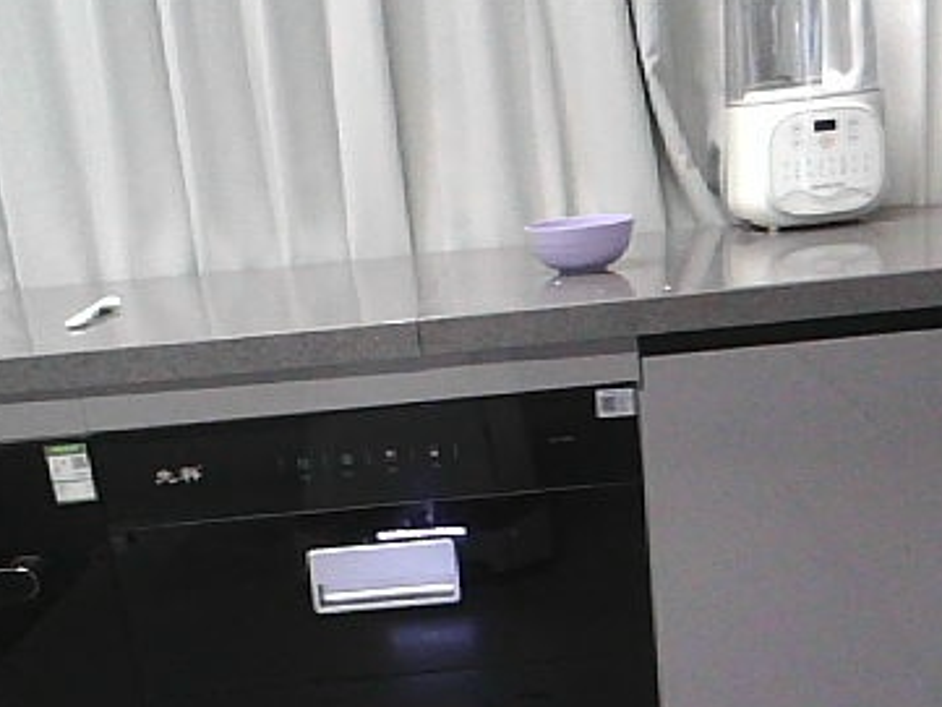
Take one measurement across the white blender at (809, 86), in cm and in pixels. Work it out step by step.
Actual size ≈ 18.6 cm
Edge pixels: (729, 86), (875, 86)
Size in pixels = 875 − 729 = 146 px
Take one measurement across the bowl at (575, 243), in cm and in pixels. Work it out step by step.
Actual size ≈ 11.6 cm
Edge pixels: (531, 243), (627, 243)
Size in pixels = 627 − 531 = 96 px
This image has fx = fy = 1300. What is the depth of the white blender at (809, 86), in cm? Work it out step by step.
Depth = focal length × actual size ÷ size in pixels = 1300 × 18.6 ÷ 146 = 165.6 cm
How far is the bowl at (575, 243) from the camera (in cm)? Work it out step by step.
Depth = focal length × actual size ÷ size in pixels = 1300 × 11.6 ÷ 96 = 157.1 cm
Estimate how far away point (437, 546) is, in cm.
145.3
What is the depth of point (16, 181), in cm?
194.7
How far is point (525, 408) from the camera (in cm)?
136.6
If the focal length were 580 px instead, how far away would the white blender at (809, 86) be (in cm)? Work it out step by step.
Depth = focal length × actual size ÷ size in pixels = 580 × 18.6 ÷ 146 = 73.9 cm
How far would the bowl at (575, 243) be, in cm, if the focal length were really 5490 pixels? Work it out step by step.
Depth = focal length × actual size ÷ size in pixels = 5490 × 11.6 ÷ 96 = 663.4 cm
